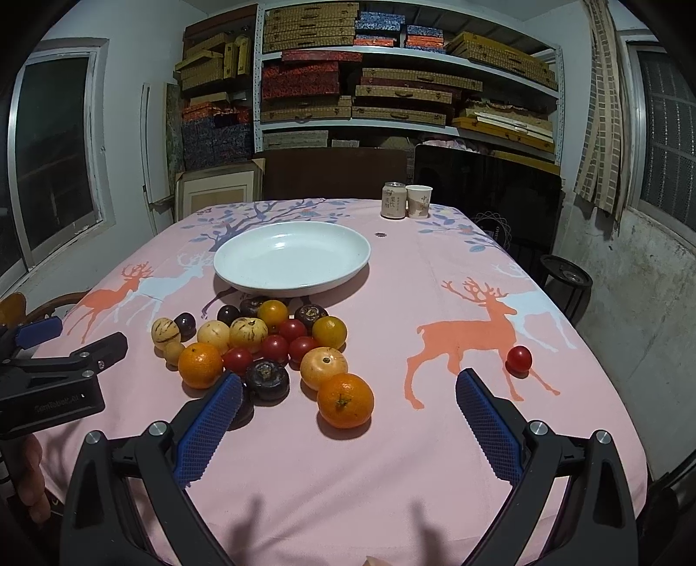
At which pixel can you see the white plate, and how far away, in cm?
[292,257], 45.8 cm

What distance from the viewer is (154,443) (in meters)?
0.05

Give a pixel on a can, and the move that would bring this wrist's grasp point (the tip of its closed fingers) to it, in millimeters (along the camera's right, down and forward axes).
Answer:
(394, 200), offset (112, -282, 519)

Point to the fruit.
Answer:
(258, 336)

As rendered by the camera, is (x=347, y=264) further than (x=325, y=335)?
Yes

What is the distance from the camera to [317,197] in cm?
147.5

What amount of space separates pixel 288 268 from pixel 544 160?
1.79 metres

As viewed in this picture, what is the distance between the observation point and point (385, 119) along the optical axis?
1.25m

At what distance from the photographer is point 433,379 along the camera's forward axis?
0.25m

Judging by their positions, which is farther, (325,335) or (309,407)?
(325,335)

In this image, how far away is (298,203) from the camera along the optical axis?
775 mm

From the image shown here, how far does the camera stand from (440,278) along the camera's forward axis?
0.42 meters

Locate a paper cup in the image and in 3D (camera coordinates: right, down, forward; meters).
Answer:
(419, 200), at (0.180, -0.250, 0.651)

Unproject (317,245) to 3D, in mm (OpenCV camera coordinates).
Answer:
(-61, -97, 497)

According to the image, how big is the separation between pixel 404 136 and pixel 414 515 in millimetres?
1674

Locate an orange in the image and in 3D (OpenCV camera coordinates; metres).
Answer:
[346, 401], at (-0.002, 0.077, 0.189)

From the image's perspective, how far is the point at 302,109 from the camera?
1.23m

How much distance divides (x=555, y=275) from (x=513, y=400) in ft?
4.32

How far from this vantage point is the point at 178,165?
1.43 metres

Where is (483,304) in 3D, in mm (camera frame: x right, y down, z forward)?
(195, 12, 356)

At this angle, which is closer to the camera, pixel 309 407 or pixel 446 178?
pixel 309 407

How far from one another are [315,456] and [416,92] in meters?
1.60
